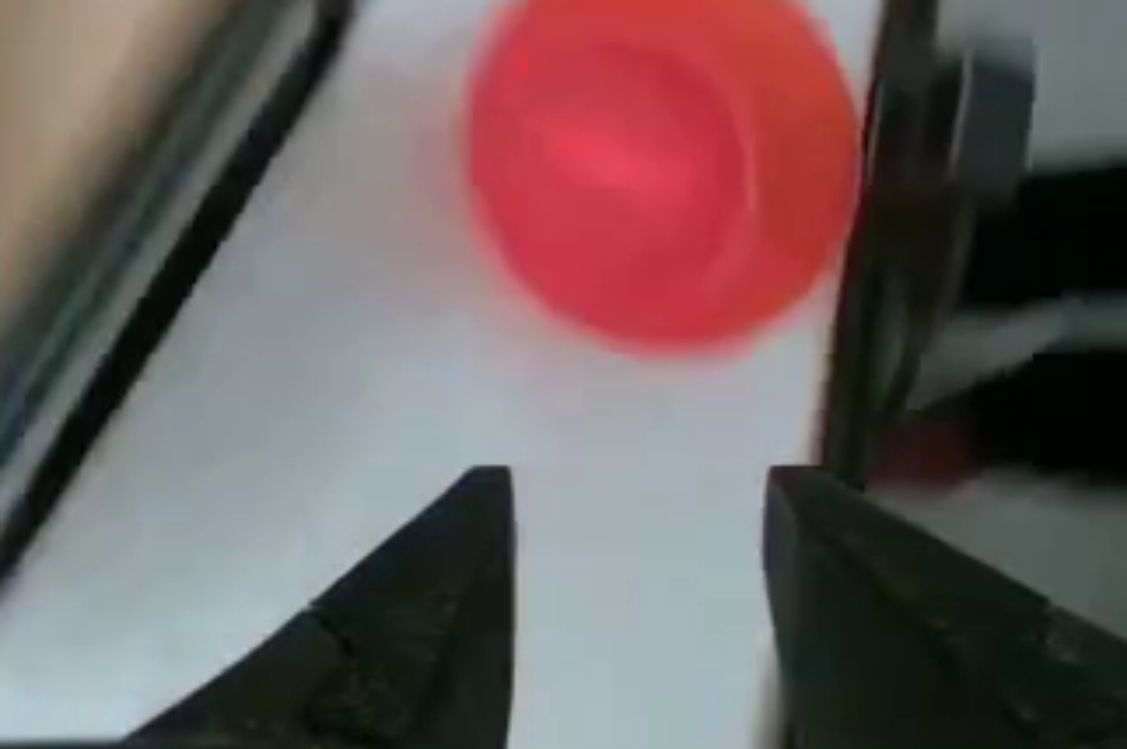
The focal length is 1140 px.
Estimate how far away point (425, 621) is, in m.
0.073
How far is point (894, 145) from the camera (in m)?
0.400
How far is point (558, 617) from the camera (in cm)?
37.5
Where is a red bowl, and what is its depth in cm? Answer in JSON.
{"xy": [659, 138], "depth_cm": 38.8}
